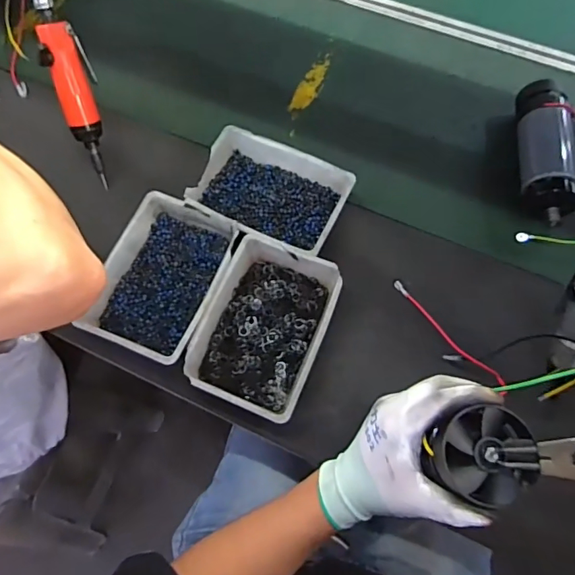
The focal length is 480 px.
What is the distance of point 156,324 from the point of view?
0.619 meters

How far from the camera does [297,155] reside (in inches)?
26.88

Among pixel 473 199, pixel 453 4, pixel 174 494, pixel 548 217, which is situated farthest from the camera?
pixel 174 494

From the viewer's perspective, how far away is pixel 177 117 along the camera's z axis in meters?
0.764

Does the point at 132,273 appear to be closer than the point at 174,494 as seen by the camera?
Yes

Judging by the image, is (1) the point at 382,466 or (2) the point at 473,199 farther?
(2) the point at 473,199

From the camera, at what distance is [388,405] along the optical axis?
1.320 ft

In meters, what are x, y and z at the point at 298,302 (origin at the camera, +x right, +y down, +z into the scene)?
(0.014, 0.020, 0.628)

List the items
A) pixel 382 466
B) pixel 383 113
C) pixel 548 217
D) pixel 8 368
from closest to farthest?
pixel 382 466, pixel 8 368, pixel 548 217, pixel 383 113

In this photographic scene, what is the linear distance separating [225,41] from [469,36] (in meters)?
0.432

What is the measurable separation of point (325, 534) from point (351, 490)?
48mm

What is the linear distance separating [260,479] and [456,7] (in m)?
1.006

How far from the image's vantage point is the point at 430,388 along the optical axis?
15.35 inches

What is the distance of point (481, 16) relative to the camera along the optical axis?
3.275 ft

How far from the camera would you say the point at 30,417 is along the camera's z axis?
2.158 feet

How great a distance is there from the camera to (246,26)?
856 mm

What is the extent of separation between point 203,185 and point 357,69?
1.210 ft

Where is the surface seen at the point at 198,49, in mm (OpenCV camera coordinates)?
(-150, -402, 813)

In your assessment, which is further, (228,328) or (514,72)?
(514,72)

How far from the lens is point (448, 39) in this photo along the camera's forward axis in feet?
2.834

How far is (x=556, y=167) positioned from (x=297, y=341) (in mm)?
458

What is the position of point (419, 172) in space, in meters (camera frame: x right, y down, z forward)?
(0.215, -0.188, 0.787)

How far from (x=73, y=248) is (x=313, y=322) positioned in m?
0.342
